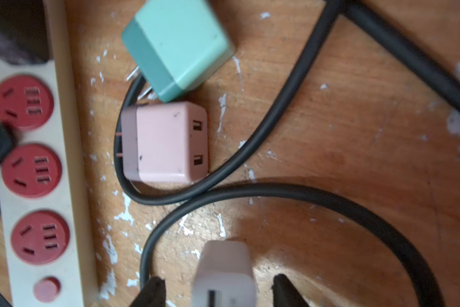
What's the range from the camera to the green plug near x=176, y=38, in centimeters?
approx. 10.2 cm
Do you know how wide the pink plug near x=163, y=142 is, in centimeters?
approx. 5.0 cm
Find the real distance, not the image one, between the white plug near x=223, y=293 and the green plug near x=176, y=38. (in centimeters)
approx. 10.7 cm
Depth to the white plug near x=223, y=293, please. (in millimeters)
approx. 84 mm
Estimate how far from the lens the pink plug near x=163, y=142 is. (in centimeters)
approx. 11.3 cm
